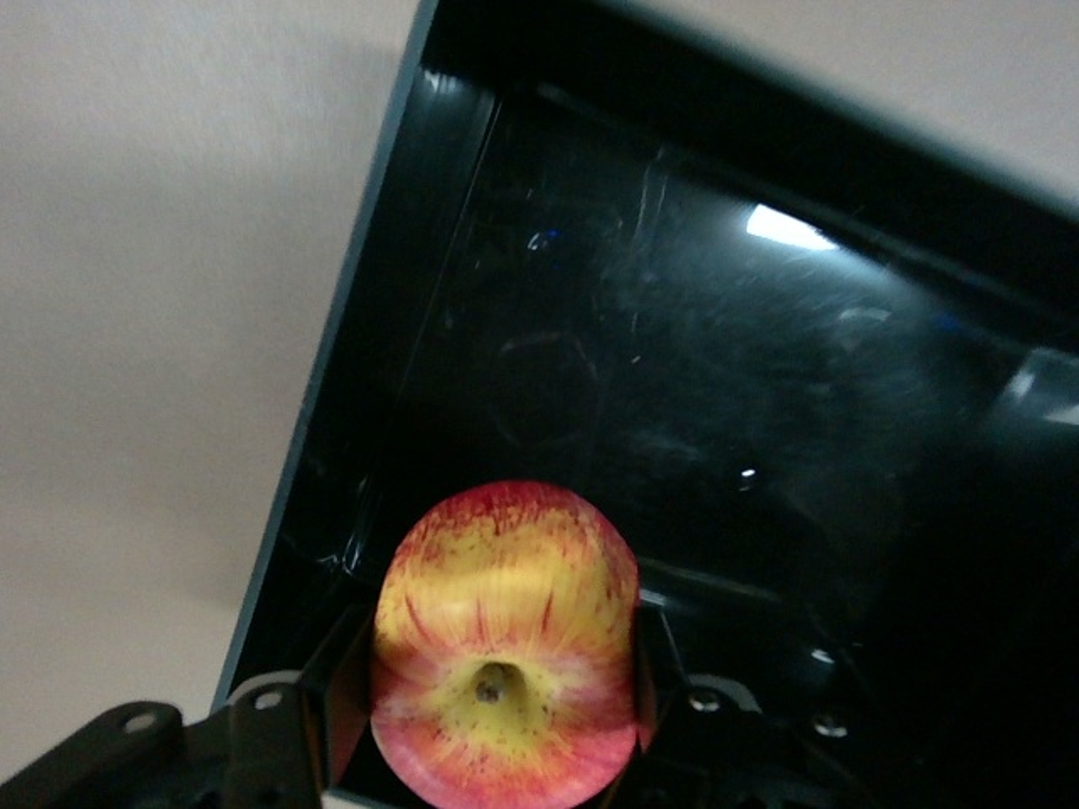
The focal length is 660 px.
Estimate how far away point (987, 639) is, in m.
0.301
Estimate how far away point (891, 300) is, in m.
0.257
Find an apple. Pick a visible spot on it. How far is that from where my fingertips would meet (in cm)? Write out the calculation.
Where the fingertips would meet: at (503, 658), depth ≈ 16.4 cm
Apple: at (508, 602), depth ≈ 13.7 cm
Ahead = object depth - fingertip depth = 13.7 - 16.4 = -2.7 cm
Right of the fingertips ≈ 0.3 cm
Down from the fingertips ≈ -2.2 cm
Total distance = √(ahead² + right² + down²) = √((-2.7)² + 0.3² + (-2.2)²) = 3.5 cm
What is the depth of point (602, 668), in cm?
13.9
